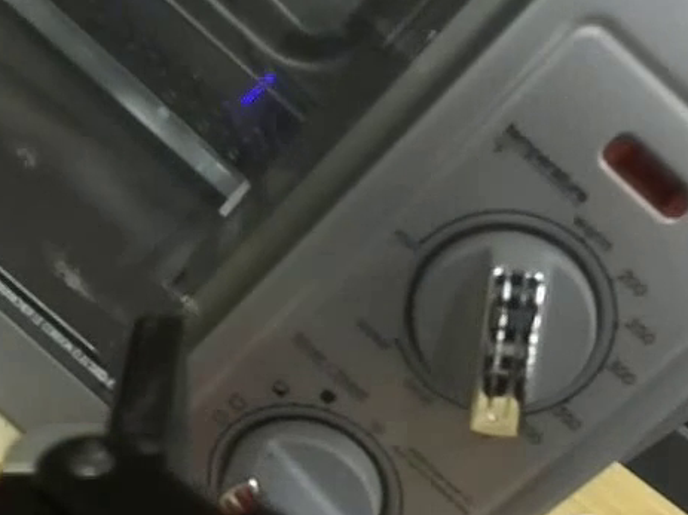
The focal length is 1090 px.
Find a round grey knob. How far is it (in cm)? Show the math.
Location: (305, 469)
Opposite edges: (238, 440), (380, 513)
Size in pixels = √((380 - 238)² + (513 - 440)²) = 160 px
Actual size ≈ 3.4 cm
Depth = focal length · actual size / size in pixels = 1090 · 3.4 / 160 = 23.2 cm
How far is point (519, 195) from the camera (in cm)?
21.1
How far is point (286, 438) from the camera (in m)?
0.229
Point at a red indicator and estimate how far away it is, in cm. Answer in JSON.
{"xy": [641, 169], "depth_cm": 20.7}
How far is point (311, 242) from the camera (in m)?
0.222
